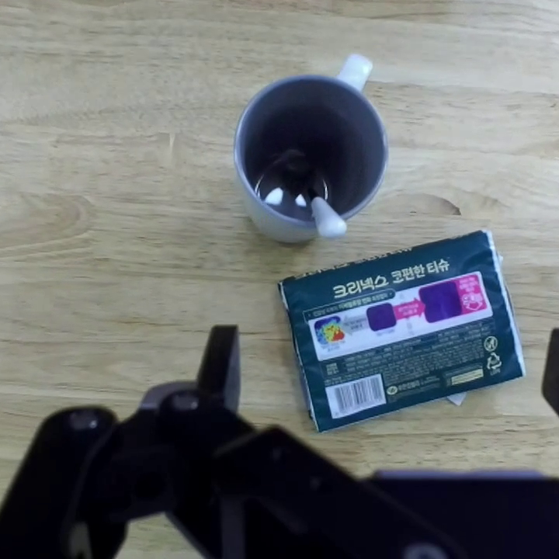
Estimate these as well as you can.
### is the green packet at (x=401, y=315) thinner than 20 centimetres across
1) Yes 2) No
1

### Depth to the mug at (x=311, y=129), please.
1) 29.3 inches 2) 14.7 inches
2

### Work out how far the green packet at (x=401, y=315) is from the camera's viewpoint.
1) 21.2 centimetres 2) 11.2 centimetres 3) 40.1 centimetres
3

